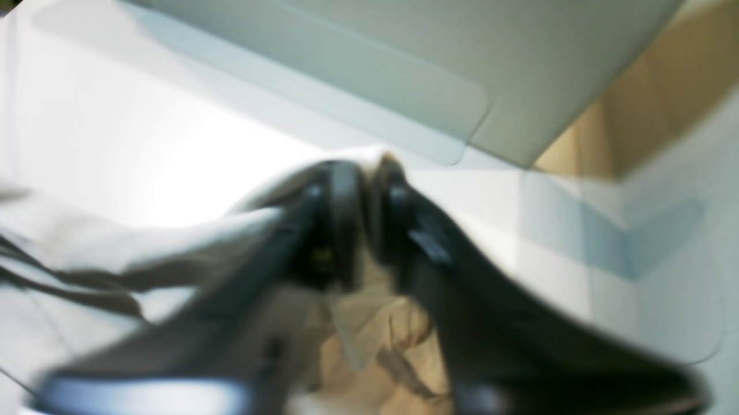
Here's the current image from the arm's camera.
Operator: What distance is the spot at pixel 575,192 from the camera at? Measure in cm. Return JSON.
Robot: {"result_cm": 50.1}
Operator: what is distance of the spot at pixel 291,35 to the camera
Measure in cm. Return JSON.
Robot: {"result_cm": 48.0}
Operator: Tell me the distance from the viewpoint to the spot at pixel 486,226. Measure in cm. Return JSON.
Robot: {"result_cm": 43.7}
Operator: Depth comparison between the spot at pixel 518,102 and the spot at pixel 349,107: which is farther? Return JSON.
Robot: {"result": "spot at pixel 349,107"}
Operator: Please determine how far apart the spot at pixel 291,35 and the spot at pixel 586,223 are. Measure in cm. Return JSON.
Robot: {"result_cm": 52.6}
